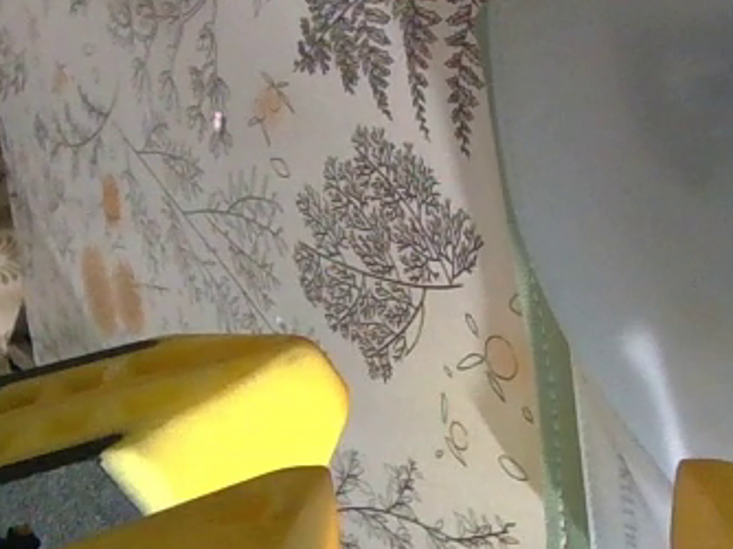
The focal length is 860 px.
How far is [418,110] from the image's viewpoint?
0.562 feet

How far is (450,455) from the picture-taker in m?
0.188

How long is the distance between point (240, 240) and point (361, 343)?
0.063 meters

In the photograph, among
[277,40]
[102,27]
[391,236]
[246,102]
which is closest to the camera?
[391,236]

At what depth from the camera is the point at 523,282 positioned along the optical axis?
155mm

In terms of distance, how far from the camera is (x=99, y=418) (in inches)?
5.51

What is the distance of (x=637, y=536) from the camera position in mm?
143

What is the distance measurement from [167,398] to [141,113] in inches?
7.23

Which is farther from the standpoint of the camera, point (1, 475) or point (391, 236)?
point (391, 236)

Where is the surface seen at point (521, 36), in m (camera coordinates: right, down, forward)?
(0.025, -0.039, 0.135)

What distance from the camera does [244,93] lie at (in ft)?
0.771

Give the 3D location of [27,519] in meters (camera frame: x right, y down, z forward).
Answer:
(-0.045, 0.033, 0.128)

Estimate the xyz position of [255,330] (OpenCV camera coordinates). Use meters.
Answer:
(-0.031, 0.016, 0.260)

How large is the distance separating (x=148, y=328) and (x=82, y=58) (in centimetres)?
10.8

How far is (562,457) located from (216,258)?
0.491 ft

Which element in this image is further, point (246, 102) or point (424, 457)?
point (246, 102)

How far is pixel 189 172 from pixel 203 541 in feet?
0.688

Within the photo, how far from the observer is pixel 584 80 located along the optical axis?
0.411 ft

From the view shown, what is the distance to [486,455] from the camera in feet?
0.582

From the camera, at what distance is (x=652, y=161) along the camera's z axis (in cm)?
11.8

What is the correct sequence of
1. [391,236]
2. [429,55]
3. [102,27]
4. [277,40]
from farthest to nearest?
[102,27] → [277,40] → [391,236] → [429,55]

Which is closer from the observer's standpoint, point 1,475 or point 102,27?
point 1,475

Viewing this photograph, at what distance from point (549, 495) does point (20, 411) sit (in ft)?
0.302
